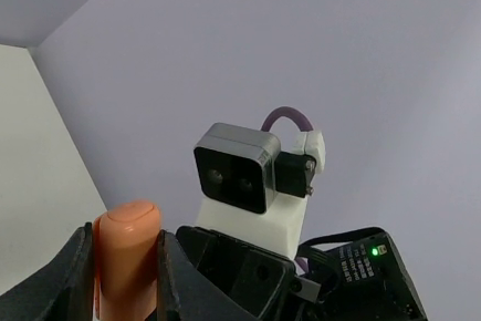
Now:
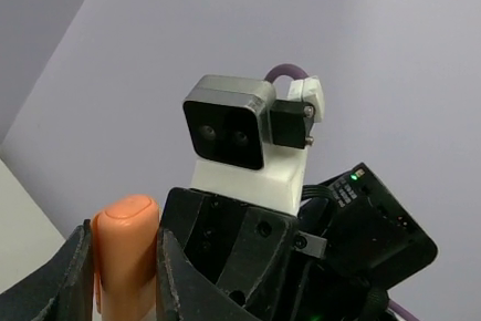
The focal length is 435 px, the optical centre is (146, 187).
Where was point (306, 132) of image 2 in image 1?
moved
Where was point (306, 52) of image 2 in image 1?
[397, 73]
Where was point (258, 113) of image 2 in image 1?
moved
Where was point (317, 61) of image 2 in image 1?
[404, 86]
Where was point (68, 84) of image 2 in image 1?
[131, 10]
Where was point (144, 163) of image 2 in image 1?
[190, 121]
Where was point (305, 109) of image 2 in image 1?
moved
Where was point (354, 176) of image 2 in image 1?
moved
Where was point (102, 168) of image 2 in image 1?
[144, 111]
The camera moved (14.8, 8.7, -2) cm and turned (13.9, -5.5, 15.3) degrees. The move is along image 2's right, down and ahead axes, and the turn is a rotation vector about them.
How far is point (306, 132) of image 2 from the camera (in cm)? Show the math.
Match in image 1: it moved, so can't triangulate
Depth ≈ 20.6 cm
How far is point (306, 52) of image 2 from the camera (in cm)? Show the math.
Match in image 1: (397, 73)
Lens distortion: small
Corrected for the turn = (397, 73) rotated by (-13.9, 5.5, -15.3) degrees = (414, 109)
Shift in x = 414 - 306 = 108 px
Pixels from centre = 414 - 146 = 268 px
Depth = (focal length * move right - pixels from centre * move ahead) / shift = (435 * 14.8 - 268 * (-2)) / 108 = (6438 - (-536)) / 108 = 6974 / 108 = 64.6 cm
